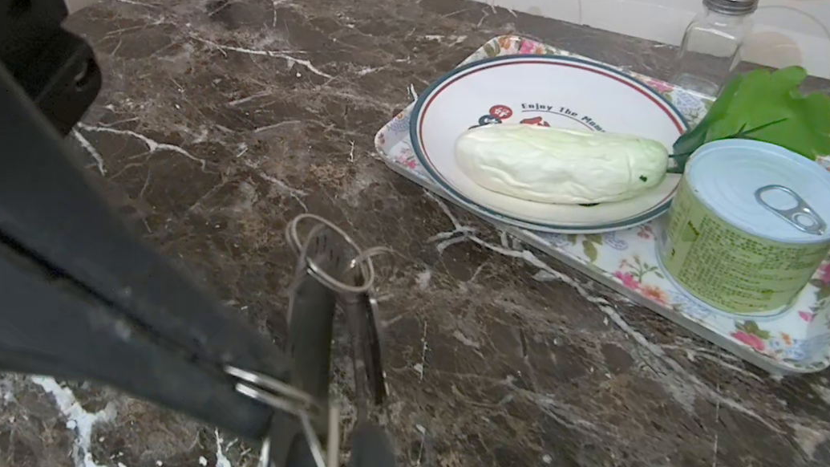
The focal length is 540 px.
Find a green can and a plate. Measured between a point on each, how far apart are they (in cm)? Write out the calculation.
Green can: pixel (759, 213), depth ≈ 27.8 cm
Plate: pixel (540, 90), depth ≈ 45.9 cm
Offset across the image ≈ 9.2 cm
Depth offset = 45.9 - 27.8 = 18.1 cm
Distance = √(offset across the image² + depth offset²) = √(9.2² + 18.1²) = 20.3 cm
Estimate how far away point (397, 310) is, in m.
0.33
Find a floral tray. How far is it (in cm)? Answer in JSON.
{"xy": [791, 341], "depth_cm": 29.1}
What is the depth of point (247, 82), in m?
0.54
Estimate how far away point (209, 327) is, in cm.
8.1
